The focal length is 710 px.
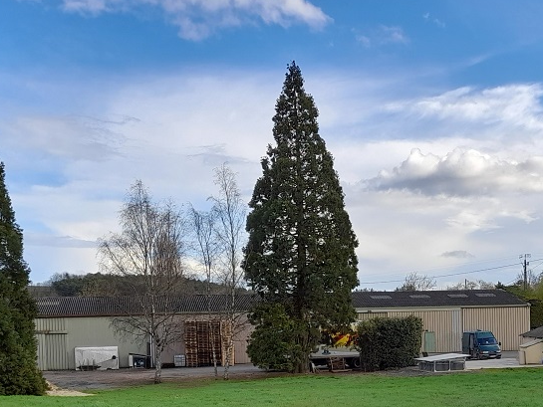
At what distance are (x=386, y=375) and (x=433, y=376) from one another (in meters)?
3.09

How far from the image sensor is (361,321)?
41638mm

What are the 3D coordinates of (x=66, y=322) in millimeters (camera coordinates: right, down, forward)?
(-12276, 7355, 45108)

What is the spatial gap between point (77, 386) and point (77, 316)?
42.3ft

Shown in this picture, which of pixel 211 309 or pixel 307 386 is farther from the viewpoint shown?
pixel 211 309

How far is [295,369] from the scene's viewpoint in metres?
33.5

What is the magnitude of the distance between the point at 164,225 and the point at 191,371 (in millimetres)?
10093

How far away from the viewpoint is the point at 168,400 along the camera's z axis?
72.3 feet

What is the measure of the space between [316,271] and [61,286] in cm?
5473

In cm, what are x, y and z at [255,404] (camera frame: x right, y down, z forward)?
(-41, 561, 1971)

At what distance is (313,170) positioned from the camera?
112 feet

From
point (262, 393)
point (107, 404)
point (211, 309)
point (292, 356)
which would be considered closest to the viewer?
point (107, 404)

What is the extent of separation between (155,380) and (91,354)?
480 inches

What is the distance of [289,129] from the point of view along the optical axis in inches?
1361

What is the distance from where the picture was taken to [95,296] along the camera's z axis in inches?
2068

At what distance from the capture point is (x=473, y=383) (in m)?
24.1

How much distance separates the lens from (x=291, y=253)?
33.2m

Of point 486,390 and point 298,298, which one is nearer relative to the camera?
point 486,390

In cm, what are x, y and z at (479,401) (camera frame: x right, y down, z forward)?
(546, 522, 1783)

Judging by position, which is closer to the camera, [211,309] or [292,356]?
[292,356]

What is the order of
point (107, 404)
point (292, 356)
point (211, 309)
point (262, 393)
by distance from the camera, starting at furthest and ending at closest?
point (211, 309), point (292, 356), point (262, 393), point (107, 404)

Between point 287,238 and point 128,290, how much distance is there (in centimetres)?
1066

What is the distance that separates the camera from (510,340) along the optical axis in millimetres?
48031
